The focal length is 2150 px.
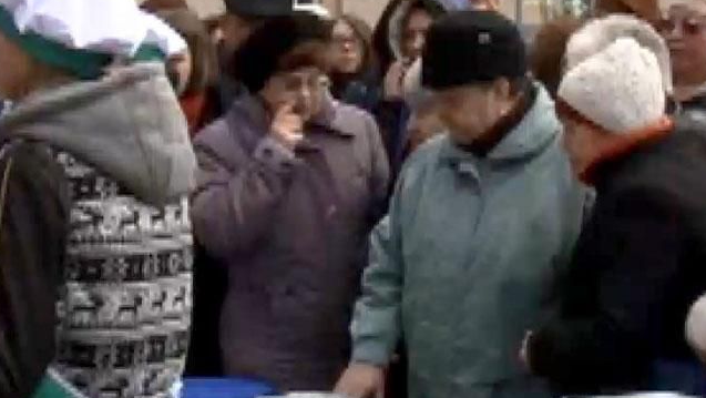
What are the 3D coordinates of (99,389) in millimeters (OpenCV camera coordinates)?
(-456, 343, 3926)

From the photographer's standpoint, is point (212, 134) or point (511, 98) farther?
point (212, 134)

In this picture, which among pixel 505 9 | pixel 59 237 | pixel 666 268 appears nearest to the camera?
pixel 59 237

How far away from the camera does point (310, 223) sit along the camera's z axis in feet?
20.5

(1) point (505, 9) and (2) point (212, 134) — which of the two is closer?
(2) point (212, 134)

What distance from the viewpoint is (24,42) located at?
3883 millimetres

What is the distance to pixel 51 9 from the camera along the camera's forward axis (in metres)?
3.85

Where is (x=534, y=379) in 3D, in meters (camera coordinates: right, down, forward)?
(0.46, 0.46, 5.42)

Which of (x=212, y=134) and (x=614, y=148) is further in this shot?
(x=212, y=134)

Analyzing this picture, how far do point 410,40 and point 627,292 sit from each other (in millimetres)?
2892

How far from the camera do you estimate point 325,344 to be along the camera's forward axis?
6332mm

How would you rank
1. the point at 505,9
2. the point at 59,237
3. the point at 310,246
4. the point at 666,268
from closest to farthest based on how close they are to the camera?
the point at 59,237, the point at 666,268, the point at 310,246, the point at 505,9

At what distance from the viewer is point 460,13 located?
5.36m

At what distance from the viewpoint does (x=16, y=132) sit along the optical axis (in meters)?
3.75

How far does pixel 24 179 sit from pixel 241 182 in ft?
8.02

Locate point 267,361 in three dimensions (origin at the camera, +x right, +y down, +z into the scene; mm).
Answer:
(-248, 474, 6321)

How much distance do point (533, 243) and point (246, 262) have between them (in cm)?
123

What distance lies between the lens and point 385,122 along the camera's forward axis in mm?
7414

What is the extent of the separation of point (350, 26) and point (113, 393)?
4.38 m

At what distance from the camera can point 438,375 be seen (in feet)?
18.1

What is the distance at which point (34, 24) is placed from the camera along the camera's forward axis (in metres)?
3.85

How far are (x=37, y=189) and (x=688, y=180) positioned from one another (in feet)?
5.95

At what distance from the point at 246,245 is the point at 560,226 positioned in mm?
1180
